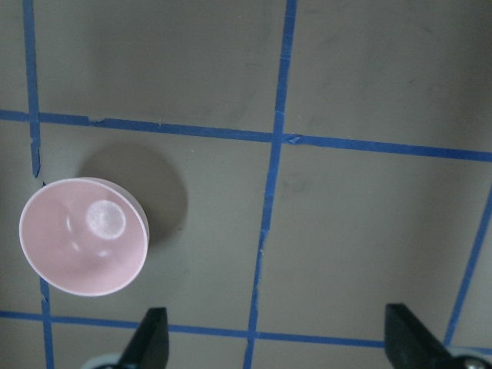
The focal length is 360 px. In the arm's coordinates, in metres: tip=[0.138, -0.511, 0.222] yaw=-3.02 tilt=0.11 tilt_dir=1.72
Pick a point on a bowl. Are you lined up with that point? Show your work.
Bowl: at (84, 227)
Going straight down, the gripper lands at: (259, 196)
Offset right in the image: about -0.190 m
Offset up in the image: about -0.029 m
Image right, in the arm's axes = (cos(yaw), sin(yaw)) = (cos(-3.02), sin(-3.02)) = (-0.993, -0.121)
Image up, in the arm's axes = (-sin(yaw), cos(yaw)) = (0.121, -0.993)
Move = offset right * image right + offset up * image up = -0.190 * (-0.993, -0.121) + (-0.029) * (0.121, -0.993) = (0.185, 0.052) m
Target = tip + move = (0.138, -0.511) + (0.185, 0.052) = (0.323, -0.459) m
Length of the move = sqrt(0.185^2 + 0.052^2) = 0.192 m
Lined up (within 0.02 m)? 0.192 >= 0.02, so no
